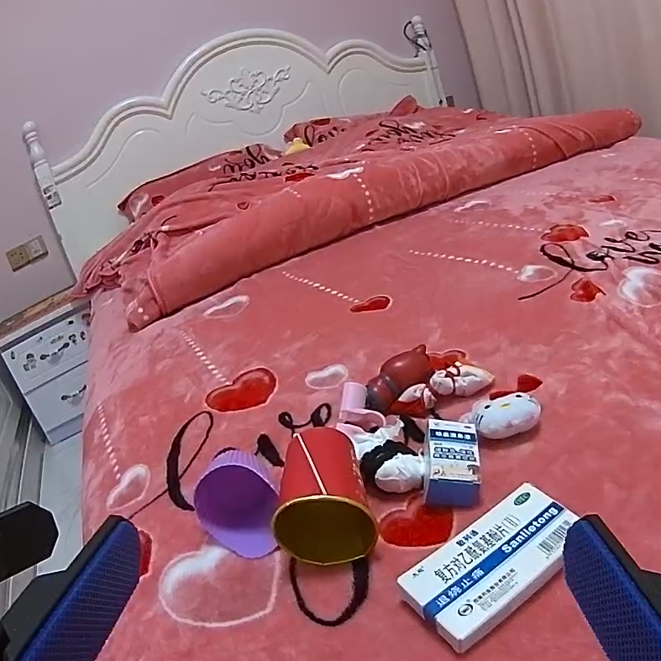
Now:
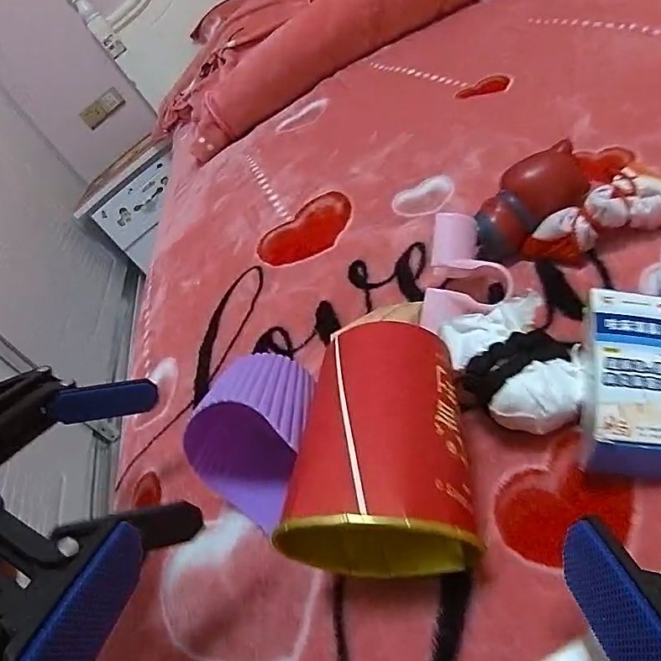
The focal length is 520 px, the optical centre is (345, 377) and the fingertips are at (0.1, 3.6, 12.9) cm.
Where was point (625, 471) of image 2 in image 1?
[447, 503]
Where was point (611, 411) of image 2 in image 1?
[436, 467]
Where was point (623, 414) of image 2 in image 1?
[443, 468]
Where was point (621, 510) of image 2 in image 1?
[446, 521]
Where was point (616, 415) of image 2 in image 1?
[439, 469]
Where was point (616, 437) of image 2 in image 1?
[439, 476]
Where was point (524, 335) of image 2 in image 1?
[393, 442]
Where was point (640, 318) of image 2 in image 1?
[453, 431]
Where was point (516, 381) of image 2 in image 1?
[389, 462]
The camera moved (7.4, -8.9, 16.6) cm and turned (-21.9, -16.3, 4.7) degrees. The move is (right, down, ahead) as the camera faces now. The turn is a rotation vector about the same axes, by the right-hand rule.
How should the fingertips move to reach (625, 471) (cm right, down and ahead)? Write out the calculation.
Same point in image 1: (447, 503)
Lens distortion: noticeable, but triangulation still works here
Without the rotation = (447, 503) rotated by (21.9, 16.3, -4.7) degrees = (616, 287)
Parallax in y = 287 − 471 = -184 px
Pixels from centre = 287 − 377 = -90 px
Depth = (focal length × move down − pixels from centre × move ahead) / parallax = (520 × (-8.9) − (-90) × 16.6) / (-184) = (-4628 − (-1494)) / (-184) = -3134 / (-184) = 17.0 cm
Right of the camera ≈ 10.3 cm
Down from the camera ≈ 3.5 cm
From the fingertips = (right, down, depth) − fingertips = (10.3, 3.5, 17.0) − (0.1, 3.6, 12.9) = (10.2, -0.1, 4.1) cm
Is that point where the fingertips would close? no
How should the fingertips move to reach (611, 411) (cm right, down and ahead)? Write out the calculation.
Same point in image 1: (436, 467)
Lens distortion: noticeable, but triangulation still works here
Without the rotation = (436, 467) rotated by (21.9, 16.3, -4.7) degrees = (604, 248)
Parallax in y = 248 − 411 = -163 px
Pixels from centre = 248 − 377 = -129 px
Depth = (focal length × move down − pixels from centre × move ahead) / parallax = (520 × (-8.9) − (-129) × 16.6) / (-163) = (-4628 − (-2141.4)) / (-163) = -2486.6 / (-163) = 15.3 cm
Right of the camera ≈ 8.6 cm
Down from the camera ≈ 1.1 cm
From the fingertips = (right, down, depth) − fingertips = (8.6, 1.1, 15.3) − (0.1, 3.6, 12.9) = (8.5, -2.5, 2.4) cm
Is that point where the fingertips would close? no
